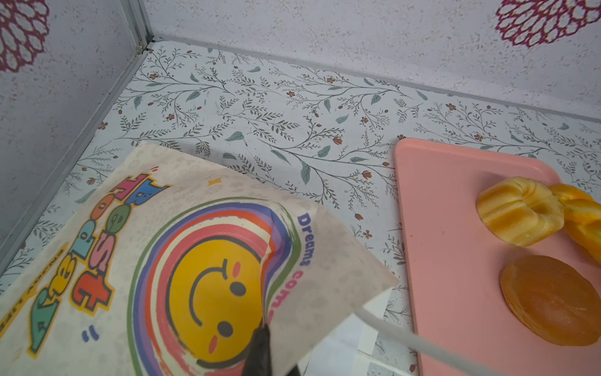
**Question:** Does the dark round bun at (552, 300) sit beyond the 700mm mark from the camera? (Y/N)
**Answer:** N.

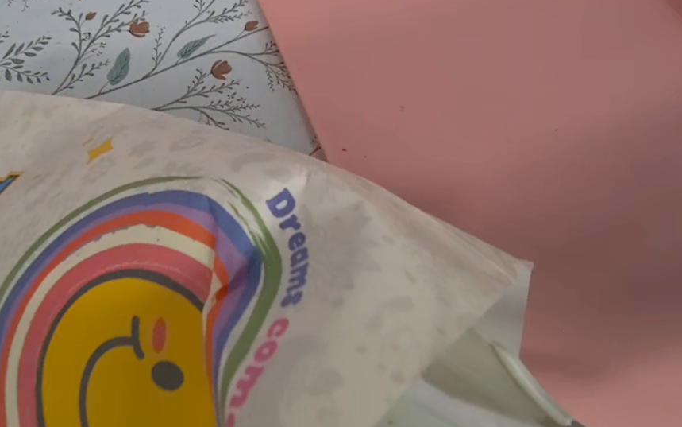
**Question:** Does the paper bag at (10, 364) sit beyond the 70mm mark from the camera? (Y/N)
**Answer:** Y.

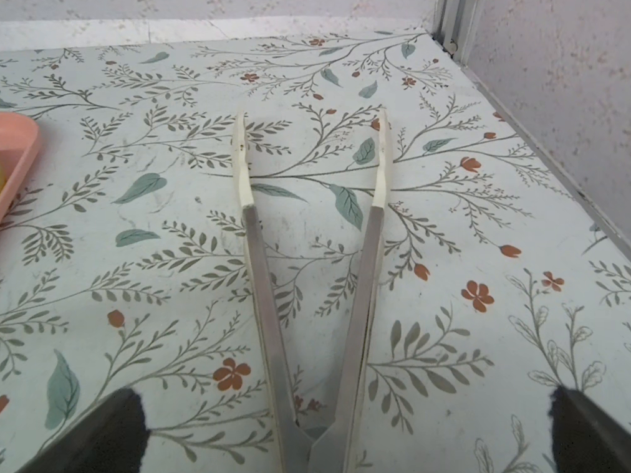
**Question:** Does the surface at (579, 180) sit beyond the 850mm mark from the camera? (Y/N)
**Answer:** N.

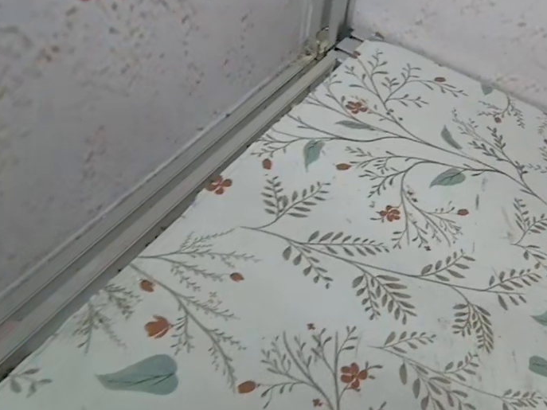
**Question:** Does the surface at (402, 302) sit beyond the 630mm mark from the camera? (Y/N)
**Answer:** N.

